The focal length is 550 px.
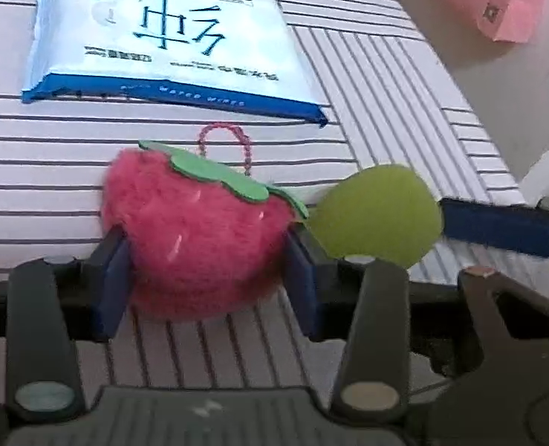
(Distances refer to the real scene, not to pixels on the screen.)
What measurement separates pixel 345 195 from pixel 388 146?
3.05 inches

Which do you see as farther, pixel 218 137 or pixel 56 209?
pixel 218 137

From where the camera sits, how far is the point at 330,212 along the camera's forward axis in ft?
0.626

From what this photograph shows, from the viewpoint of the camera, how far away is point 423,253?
20.3 cm

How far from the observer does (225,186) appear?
15.8cm

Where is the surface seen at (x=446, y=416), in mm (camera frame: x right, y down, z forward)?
(21, 24, 61)

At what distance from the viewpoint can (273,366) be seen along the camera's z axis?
0.177 meters

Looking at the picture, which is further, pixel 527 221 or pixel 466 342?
pixel 527 221

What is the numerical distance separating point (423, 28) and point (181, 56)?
0.901m

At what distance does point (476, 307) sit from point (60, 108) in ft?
0.561

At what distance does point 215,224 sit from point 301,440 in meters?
0.084

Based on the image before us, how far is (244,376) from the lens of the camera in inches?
6.78

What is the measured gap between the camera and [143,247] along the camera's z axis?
0.441 ft

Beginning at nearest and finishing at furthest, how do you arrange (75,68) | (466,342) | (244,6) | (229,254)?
(466,342), (229,254), (75,68), (244,6)

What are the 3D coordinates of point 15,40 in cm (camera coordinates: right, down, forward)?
(-11.1, -7.6, 21.1)

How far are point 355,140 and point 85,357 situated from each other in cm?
15.5

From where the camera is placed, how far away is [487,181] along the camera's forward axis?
272 mm

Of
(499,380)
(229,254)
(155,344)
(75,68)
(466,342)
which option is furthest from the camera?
(75,68)

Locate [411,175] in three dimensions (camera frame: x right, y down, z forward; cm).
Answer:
(4.9, -1.6, 19.6)

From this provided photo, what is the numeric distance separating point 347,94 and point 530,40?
655mm

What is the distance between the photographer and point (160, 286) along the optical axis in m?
0.132

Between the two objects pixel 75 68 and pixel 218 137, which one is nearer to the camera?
pixel 75 68

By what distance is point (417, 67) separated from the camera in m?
0.308
